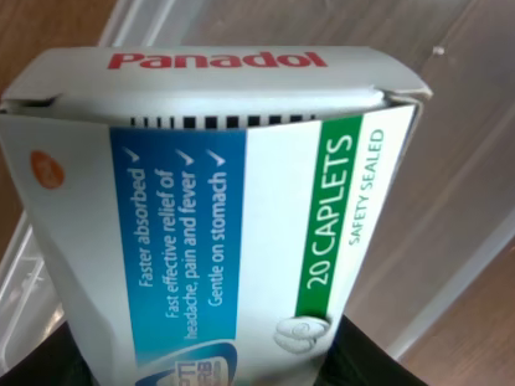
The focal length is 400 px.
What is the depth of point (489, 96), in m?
0.205
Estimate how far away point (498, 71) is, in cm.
20.1
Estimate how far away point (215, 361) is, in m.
0.064
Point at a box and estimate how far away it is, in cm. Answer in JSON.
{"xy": [202, 158], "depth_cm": 4.7}
